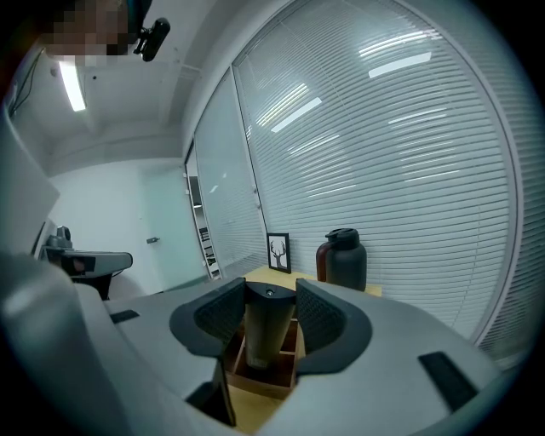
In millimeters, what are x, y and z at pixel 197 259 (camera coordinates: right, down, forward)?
(-1452, 828, 2200)

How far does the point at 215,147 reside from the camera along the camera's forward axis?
3.378 ft

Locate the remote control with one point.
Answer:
[264,333]

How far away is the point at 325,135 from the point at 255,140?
0.418 meters

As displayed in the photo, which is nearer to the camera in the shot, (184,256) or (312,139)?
(312,139)

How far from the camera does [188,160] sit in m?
2.050

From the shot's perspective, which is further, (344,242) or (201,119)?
(201,119)

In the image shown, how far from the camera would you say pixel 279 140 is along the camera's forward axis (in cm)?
56.1

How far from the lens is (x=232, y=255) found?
3.772ft

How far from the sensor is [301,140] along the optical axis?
0.484 metres

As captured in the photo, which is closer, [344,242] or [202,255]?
[344,242]

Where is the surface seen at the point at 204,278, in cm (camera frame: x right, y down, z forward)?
(-135.2, 123.1, 224.7)

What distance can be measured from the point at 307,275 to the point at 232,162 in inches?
33.71

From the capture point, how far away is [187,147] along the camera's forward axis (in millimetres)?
1710

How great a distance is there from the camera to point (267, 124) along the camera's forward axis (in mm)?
587

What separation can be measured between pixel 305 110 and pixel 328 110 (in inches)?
4.06

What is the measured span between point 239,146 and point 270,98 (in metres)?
0.357

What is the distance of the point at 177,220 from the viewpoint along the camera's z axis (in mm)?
2042
